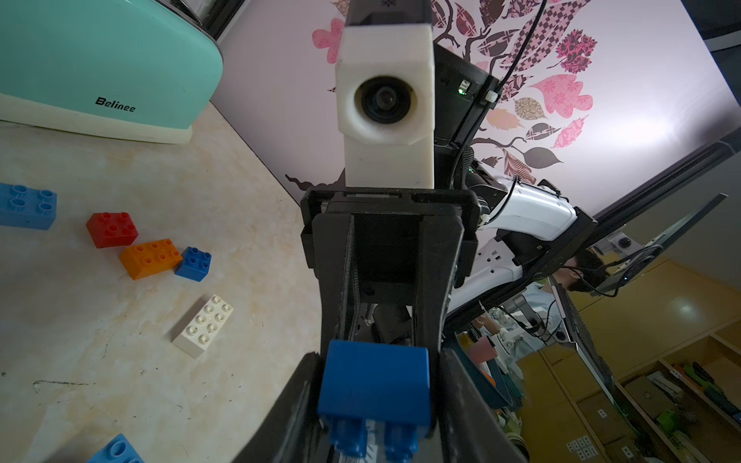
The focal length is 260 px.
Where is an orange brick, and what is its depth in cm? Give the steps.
Position in the image: (153, 257)
Edges: (146, 243), (155, 273)
Size in the image = √((155 - 146)² + (273 - 243)²) = 31 px
True size ≈ 3.5 cm
Distance = focal length × true size / size in the image = 260 × 3.5 / 31 = 29.4 cm
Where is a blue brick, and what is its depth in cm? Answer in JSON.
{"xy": [194, 267], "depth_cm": 33.3}
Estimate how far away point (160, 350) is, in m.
0.270
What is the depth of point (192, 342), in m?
0.283
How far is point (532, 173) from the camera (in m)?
0.691
